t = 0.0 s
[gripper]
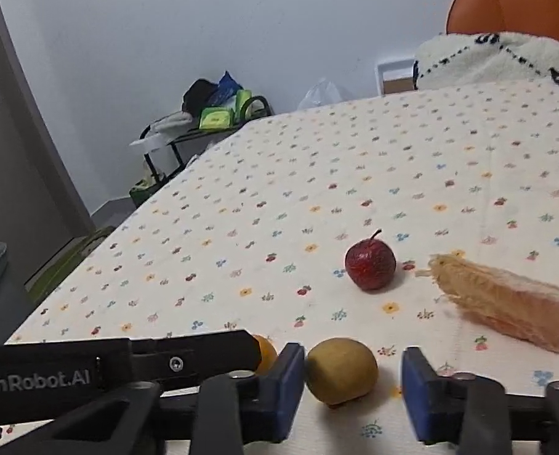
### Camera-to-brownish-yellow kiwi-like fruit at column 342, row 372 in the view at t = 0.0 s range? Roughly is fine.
6 in

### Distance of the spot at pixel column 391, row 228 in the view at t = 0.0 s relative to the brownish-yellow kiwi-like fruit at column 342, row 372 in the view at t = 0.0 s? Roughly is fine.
5 in

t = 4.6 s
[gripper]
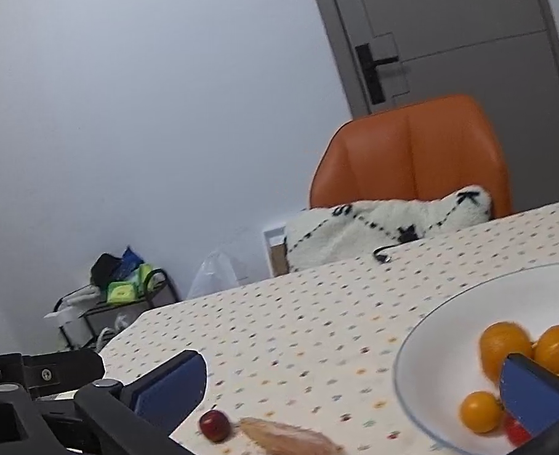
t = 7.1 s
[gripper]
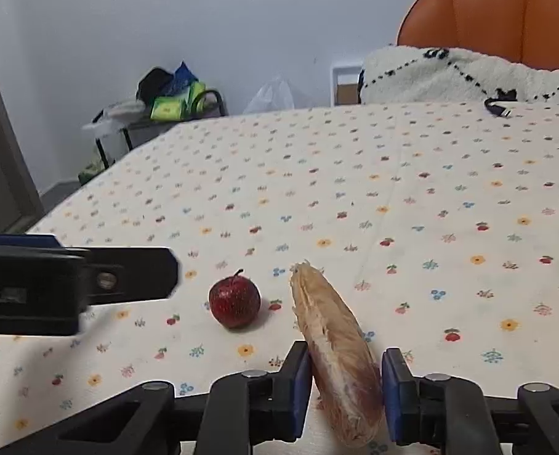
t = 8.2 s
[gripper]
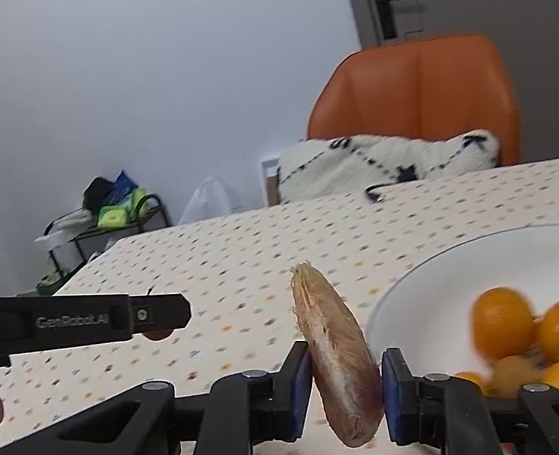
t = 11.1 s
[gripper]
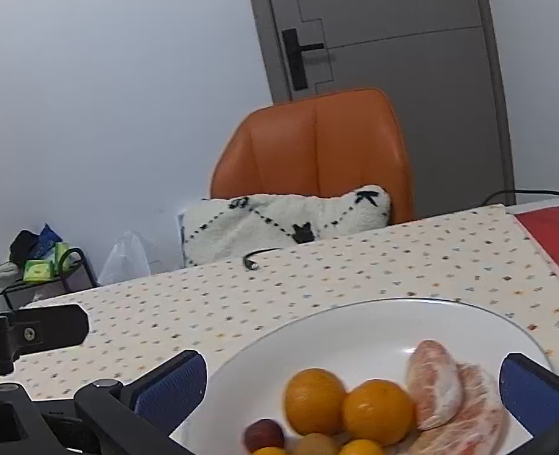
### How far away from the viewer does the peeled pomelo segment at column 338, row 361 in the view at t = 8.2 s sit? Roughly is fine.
5 in

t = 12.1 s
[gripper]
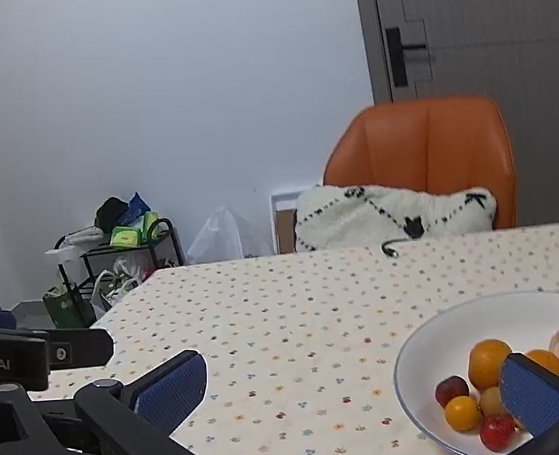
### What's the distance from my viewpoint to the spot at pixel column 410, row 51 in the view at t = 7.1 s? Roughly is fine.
32 in

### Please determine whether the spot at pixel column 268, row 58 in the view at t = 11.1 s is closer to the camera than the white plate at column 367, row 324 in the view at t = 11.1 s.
No

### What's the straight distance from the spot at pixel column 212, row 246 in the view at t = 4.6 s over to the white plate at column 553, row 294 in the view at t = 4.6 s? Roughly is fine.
71 in

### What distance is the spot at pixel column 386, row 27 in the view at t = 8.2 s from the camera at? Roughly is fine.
61 in

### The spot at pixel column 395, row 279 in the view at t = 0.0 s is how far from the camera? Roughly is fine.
9 in

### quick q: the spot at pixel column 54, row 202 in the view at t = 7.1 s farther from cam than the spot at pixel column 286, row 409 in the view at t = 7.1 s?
Yes

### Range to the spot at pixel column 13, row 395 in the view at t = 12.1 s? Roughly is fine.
3 in

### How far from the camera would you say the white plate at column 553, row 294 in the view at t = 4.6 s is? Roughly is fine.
12 in

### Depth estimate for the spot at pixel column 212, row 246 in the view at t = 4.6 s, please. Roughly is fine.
80 in

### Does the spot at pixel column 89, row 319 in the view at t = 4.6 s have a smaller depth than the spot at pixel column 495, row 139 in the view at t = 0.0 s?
No

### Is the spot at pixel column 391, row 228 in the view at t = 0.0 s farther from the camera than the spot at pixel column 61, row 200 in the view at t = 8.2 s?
No

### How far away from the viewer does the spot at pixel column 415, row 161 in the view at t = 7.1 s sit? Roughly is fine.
13 in

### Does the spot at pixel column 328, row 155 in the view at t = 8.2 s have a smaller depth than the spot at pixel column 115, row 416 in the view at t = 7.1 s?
No

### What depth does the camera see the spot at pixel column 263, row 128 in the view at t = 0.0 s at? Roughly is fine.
22 in

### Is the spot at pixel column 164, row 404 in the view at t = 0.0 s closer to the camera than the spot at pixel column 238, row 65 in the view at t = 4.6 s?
Yes

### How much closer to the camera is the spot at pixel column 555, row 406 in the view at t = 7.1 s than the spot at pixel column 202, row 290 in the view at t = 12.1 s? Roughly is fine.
23 in

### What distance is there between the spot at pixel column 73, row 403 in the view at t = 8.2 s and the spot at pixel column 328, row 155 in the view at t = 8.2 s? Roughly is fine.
28 in

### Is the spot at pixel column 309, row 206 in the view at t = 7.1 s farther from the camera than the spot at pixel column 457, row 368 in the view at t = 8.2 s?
Yes

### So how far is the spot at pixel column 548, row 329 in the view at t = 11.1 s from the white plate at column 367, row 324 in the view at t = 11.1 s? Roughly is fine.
5 in

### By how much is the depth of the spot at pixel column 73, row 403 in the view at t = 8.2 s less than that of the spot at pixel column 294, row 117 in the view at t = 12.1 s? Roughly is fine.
61 in

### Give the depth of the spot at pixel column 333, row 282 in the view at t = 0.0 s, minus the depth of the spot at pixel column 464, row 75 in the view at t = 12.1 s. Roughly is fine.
-54 in

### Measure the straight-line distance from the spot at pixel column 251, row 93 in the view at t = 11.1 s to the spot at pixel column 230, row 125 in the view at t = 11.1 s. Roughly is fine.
6 in

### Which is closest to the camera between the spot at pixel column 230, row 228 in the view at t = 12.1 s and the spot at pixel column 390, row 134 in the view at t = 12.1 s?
The spot at pixel column 390, row 134 in the view at t = 12.1 s

